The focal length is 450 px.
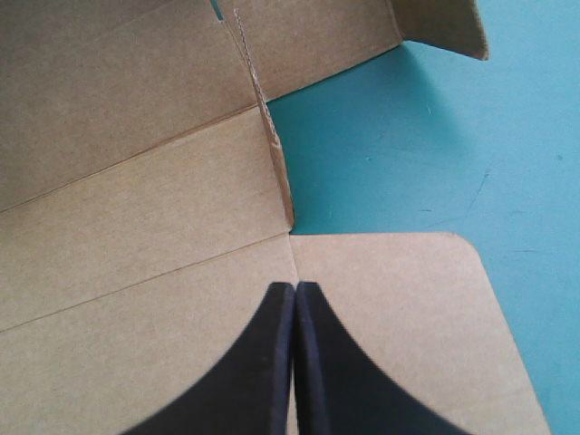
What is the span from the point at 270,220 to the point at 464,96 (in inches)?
5.57

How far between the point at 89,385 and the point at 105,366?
0.015 metres

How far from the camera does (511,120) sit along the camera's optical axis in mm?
260

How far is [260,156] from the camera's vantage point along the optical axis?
0.306 meters

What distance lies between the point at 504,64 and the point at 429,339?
16.9 cm

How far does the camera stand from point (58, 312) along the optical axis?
31.5 centimetres

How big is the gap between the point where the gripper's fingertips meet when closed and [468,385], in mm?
140

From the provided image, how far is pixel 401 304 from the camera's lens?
0.241 m

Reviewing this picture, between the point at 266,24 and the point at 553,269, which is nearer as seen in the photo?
the point at 553,269

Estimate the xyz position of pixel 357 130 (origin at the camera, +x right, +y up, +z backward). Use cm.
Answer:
(4.4, 4.2, -29.0)

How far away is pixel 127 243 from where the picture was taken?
31.6 centimetres

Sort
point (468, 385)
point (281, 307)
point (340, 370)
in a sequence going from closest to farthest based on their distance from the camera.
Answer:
point (340, 370)
point (281, 307)
point (468, 385)

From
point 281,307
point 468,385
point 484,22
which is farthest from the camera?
point 484,22

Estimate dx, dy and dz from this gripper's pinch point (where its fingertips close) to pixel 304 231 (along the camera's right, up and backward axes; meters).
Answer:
(0.008, 0.010, -0.155)

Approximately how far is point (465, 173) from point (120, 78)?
230 millimetres

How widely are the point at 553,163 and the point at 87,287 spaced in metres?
0.302

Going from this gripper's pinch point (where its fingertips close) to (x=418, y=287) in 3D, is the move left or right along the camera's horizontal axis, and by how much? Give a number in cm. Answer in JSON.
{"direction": "right", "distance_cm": 6.8}

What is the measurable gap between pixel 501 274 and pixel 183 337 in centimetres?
18.6

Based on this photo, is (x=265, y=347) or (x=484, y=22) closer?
(x=265, y=347)

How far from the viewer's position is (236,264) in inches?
11.13

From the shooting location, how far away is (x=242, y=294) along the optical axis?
0.274m

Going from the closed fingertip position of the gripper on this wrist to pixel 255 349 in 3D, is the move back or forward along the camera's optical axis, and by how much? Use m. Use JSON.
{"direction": "back", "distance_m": 0.038}

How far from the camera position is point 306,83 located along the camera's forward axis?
0.317 meters

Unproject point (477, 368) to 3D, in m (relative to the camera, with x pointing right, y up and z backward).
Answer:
(0.091, -0.083, -0.219)

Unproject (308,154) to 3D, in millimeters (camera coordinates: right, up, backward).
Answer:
(13, 28, -296)

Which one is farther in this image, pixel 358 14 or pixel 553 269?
pixel 358 14

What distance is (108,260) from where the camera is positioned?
31.6 cm
